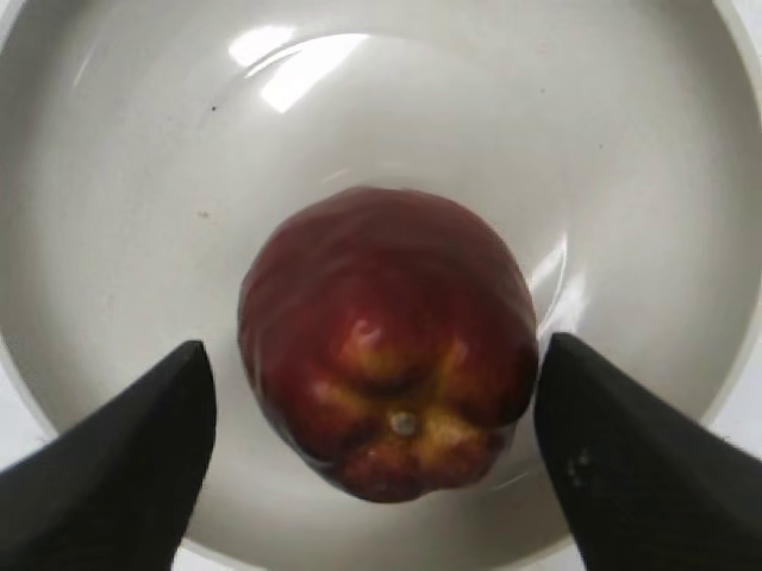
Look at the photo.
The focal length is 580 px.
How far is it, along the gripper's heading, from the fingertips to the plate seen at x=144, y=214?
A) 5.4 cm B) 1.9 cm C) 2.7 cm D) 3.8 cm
A)

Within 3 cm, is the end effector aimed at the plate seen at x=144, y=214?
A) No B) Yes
A)

